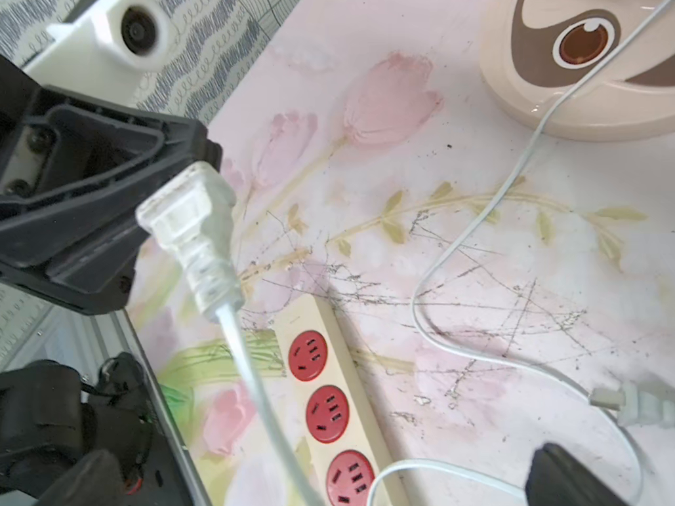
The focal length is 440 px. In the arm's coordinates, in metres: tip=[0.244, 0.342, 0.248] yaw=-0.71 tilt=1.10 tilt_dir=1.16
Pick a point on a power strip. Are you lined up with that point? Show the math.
Power strip: at (348, 447)
Going straight down, the gripper lands at: (515, 498)
Gap right in the picture ≈ -0.100 m
Gap up in the picture ≈ 0.029 m
Picture right, in the arm's axes = (cos(yaw), sin(yaw)) = (cos(-0.71), sin(-0.71)) = (0.758, -0.652)
Picture up, in the arm's axes = (-sin(yaw), cos(yaw)) = (0.652, 0.758)
Move = gap right × picture right + gap up × picture up = -0.100 × (0.758, -0.652) + 0.029 × (0.652, 0.758) = (-0.057, 0.087) m
Target = tip + move = (0.244, 0.342) + (-0.057, 0.087) = (0.187, 0.429) m
Distance to move = √((-0.057)² + 0.087²) = 0.104 m
Lined up (within 0.02 m)? 0.104 ≥ 0.02, so no
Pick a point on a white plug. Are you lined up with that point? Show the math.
White plug: at (641, 409)
Going straight down, the gripper lands at: (515, 498)
Gap right in the picture ≈ 0.077 m
Gap up in the picture ≈ 0.039 m
Picture right, in the arm's axes = (cos(yaw), sin(yaw)) = (cos(-0.71), sin(-0.71)) = (0.758, -0.652)
Picture up, in the arm's axes = (-sin(yaw), cos(yaw)) = (0.652, 0.758)
Move = gap right × picture right + gap up × picture up = 0.077 × (0.758, -0.652) + 0.039 × (0.652, 0.758) = (0.084, -0.021) m
Target = tip + move = (0.244, 0.342) + (0.084, -0.021) = (0.328, 0.321) m
Distance to move = √(0.084² + (-0.021)²) = 0.087 m
Lined up (within 0.02 m)? 0.087 ≥ 0.02, so no
